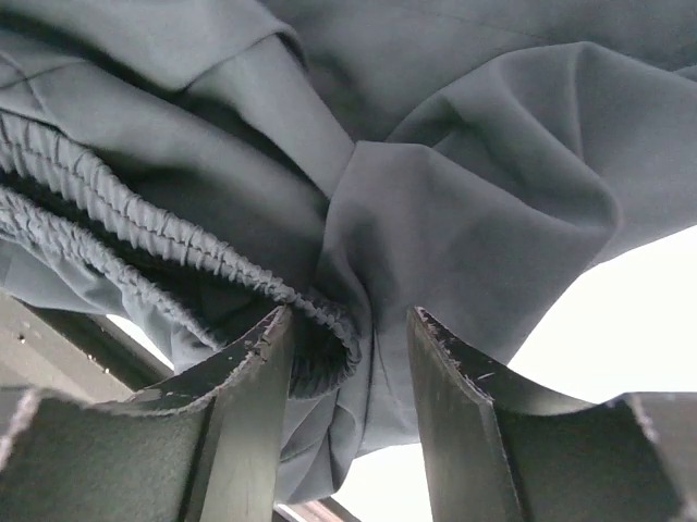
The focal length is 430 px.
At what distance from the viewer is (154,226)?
0.134m

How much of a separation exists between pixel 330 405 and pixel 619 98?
0.151 meters

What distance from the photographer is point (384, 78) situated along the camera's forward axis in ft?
0.506

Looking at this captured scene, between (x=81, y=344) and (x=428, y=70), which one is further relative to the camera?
(x=81, y=344)

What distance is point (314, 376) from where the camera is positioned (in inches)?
5.95

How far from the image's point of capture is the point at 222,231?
144 mm

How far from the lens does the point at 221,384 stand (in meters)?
0.079

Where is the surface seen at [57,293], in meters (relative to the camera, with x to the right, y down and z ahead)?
(-0.133, 0.013, 0.190)

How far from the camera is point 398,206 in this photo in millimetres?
145

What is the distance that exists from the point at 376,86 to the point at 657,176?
0.102 m

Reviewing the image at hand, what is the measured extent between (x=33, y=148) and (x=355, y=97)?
108mm

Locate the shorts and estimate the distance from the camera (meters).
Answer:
[459,143], 0.150 meters

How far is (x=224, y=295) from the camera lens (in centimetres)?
14.8

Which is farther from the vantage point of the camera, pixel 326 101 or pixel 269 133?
pixel 326 101

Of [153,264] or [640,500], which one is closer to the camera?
[640,500]

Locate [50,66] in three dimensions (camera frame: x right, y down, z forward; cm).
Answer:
(-9.0, -5.8, 12.5)

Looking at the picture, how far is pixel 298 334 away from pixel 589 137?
0.120 m

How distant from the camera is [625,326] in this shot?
18.8 cm
